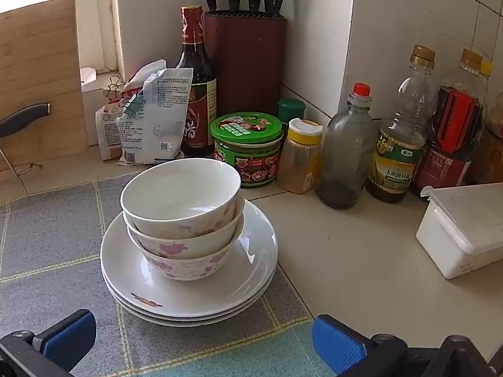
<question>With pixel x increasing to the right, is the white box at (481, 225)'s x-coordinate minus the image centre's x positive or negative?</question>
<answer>positive</answer>
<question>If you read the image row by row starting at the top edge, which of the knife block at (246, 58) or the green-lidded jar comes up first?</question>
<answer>the knife block</answer>
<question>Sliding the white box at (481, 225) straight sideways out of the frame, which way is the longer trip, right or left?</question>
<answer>left</answer>
